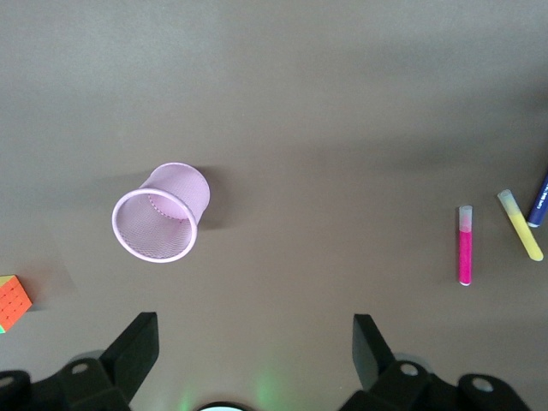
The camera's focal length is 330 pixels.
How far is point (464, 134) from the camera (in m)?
0.406
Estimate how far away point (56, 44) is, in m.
0.362
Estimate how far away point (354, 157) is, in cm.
41.9
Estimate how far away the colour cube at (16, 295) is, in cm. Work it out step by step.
Real span ≈ 6.8 cm
Opposite edges: (16, 276), (16, 322)
Span in pixels = 322 − 276 = 46 px
Depth = focal length × real span / span in pixels = 330 × 6.8 / 46 = 48.8 cm
